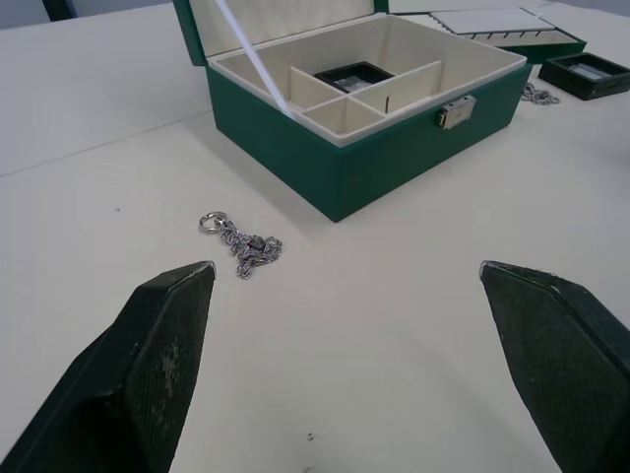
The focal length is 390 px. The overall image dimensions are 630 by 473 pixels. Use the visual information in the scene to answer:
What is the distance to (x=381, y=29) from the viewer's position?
419 mm

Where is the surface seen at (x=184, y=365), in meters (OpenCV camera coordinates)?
(-0.026, 0.026, 0.077)

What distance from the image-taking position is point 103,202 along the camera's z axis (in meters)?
0.286

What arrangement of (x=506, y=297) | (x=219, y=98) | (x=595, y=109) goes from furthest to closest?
1. (x=595, y=109)
2. (x=219, y=98)
3. (x=506, y=297)

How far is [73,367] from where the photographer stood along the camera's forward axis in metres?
0.060

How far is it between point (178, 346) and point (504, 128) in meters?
0.384

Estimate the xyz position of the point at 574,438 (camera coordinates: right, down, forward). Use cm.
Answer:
(4.5, 3.5, 6.6)

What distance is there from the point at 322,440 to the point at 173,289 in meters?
0.131

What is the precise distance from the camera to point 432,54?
1.294ft

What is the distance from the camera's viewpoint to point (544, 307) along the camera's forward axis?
0.075 metres

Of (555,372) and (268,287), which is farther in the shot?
(268,287)

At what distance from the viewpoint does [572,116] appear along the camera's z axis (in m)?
0.389

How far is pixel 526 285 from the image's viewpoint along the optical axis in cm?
8.2

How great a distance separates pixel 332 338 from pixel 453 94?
19.2 cm

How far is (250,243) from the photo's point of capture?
254mm

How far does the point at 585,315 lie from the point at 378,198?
218 mm

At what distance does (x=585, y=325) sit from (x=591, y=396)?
1.1cm

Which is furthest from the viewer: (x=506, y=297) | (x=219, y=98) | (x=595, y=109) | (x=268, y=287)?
(x=595, y=109)

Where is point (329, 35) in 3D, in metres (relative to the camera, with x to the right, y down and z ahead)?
(0.014, -0.198, 0.381)

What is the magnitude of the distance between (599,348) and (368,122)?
0.902 ft

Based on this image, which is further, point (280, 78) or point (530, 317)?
point (280, 78)

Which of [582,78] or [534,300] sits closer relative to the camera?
[534,300]

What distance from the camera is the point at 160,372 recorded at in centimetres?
6.6
